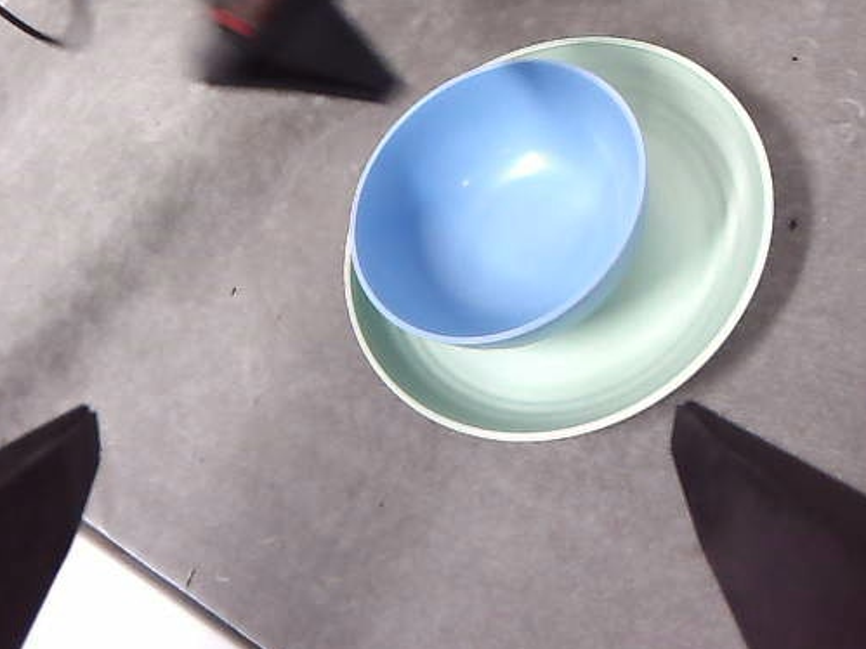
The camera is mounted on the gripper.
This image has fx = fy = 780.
Q: Q: lateral offset of the blue bowl at (x=497, y=209) from the end effector's fingertips.
A: Right: 56 millimetres.
Q: Tell me how much farther the gripper must advance to line up with the plate at (x=573, y=382).
A: 187 millimetres.
Q: Tell me the along-axis distance from the gripper's tips to the blue bowl at (x=497, y=209).
A: 267 millimetres.
Q: Which way must you shift to be aligned with the plate at (x=573, y=382): left or right?
A: Right.
